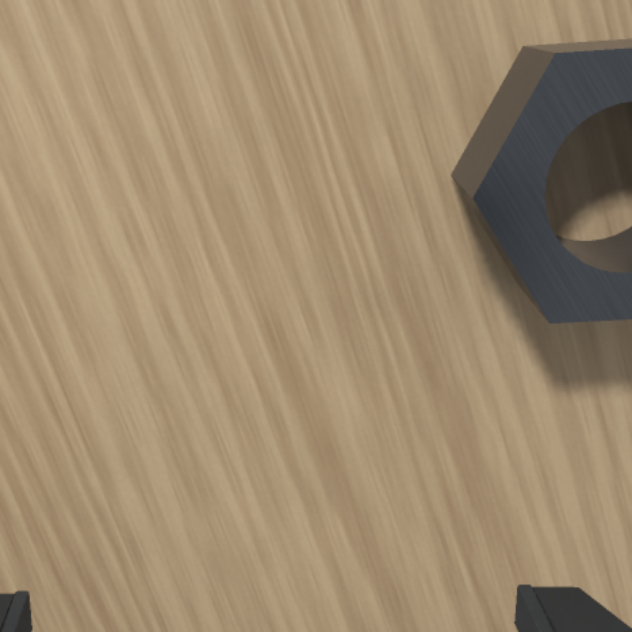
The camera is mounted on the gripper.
Question: Is the gripper's aim off pixel (4, 382) by no more than 21 millimetres? Answer yes or no.
Answer: No

Question: which way to nudge the arm for pixel (125, 510), left or right
Answer: left

Question: how should u move the fingers to reach pixel (219, 110) (side, height, depth)
I need it in millimeters. Use signs: + is left and down and forward.
Answer: [+7, -53, +58]

Question: How far past the fingertips, in the pointing direction, is pixel (4, 382), in millimeters?
Answer: 59

